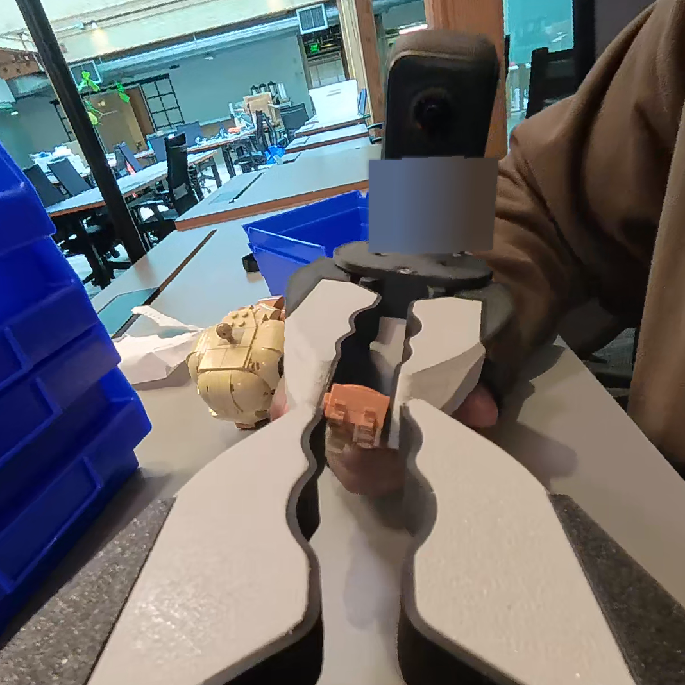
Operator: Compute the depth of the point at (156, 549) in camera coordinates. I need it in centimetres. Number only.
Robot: 7.9
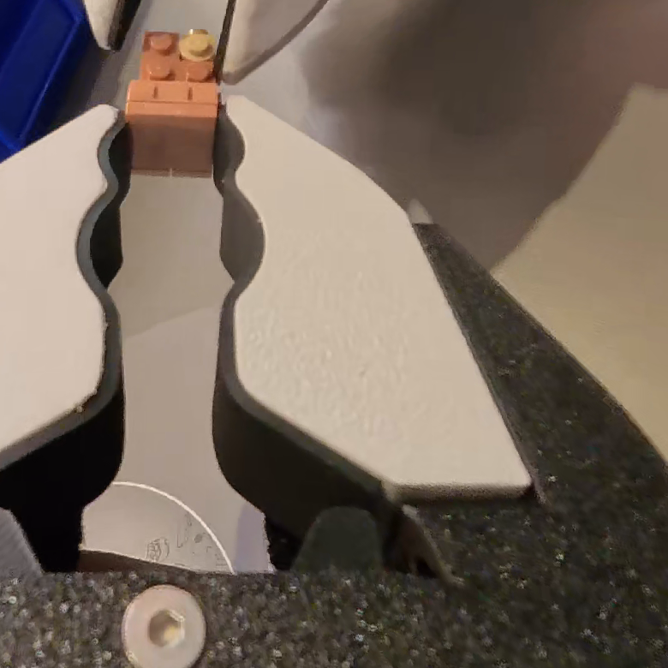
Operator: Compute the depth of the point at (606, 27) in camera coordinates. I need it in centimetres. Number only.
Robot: 22.9
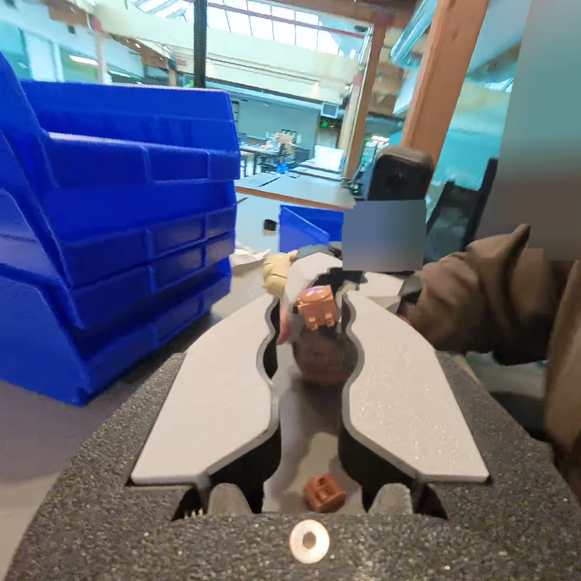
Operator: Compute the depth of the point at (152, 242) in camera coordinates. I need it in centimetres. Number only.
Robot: 24.0
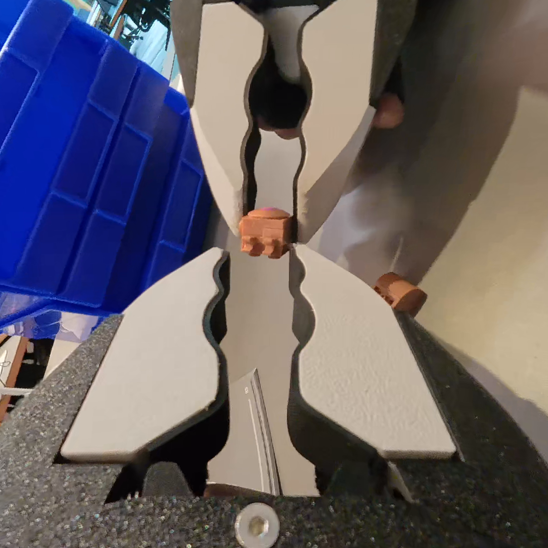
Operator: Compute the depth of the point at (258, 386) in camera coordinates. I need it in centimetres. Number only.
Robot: 21.5
